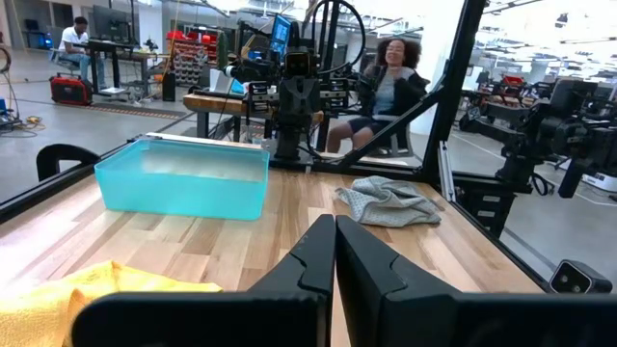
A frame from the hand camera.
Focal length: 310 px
Question: my fingertips and the yellow towel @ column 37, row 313, less than 200 millimeters apart? Reply YES or NO.
Answer: NO.

